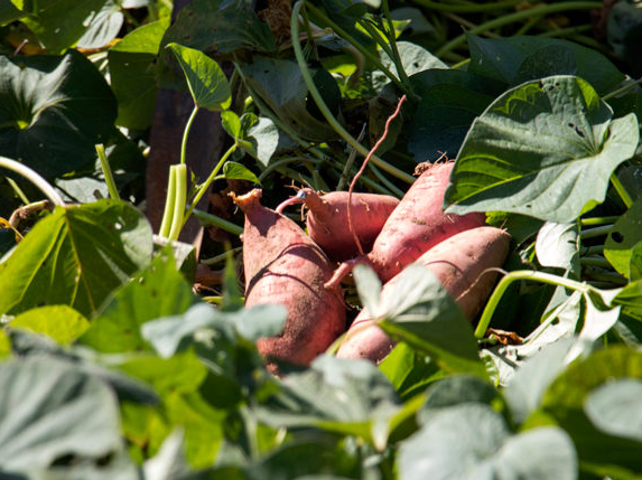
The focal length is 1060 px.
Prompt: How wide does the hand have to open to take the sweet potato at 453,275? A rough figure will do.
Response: about 5 centimetres

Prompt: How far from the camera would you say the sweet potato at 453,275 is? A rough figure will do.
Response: about 72 centimetres

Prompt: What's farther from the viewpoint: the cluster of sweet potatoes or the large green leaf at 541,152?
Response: the cluster of sweet potatoes

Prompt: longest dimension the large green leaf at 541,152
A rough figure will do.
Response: about 13 centimetres

